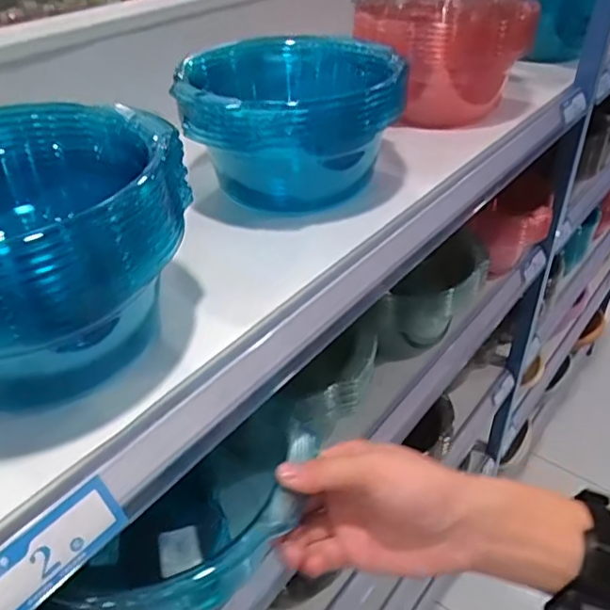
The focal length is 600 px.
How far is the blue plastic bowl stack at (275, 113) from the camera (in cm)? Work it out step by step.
Edge pixels: (170, 93), (407, 93)
Real size ≈ 23.8 cm
Apparent size = 407 − 170 = 237 px
Distance = focal length × real size / apparent size = 600 × 23.8 / 237 = 60.3 cm
